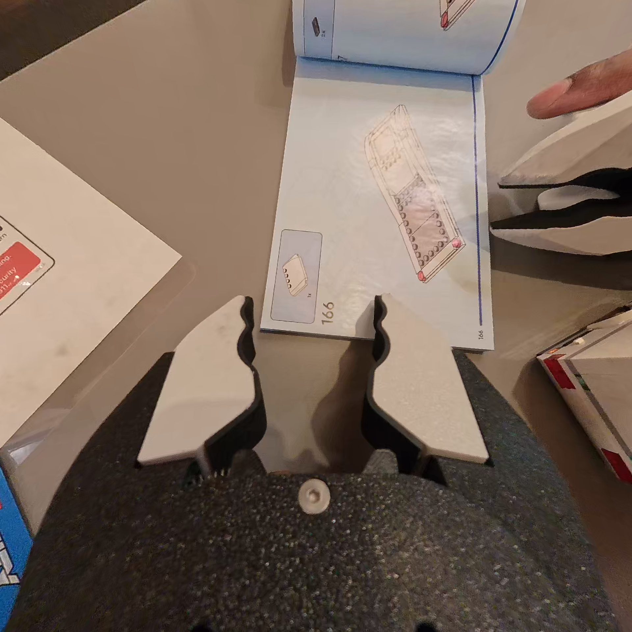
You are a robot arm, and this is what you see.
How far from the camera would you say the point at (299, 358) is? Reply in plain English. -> The point at (299, 358) appears at a camera distance of 14.5 cm.
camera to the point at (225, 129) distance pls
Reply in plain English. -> In this image, the depth of the point at (225, 129) is roughly 17.2 cm.
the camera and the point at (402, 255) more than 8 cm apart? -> Yes
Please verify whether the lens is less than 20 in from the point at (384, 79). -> Yes
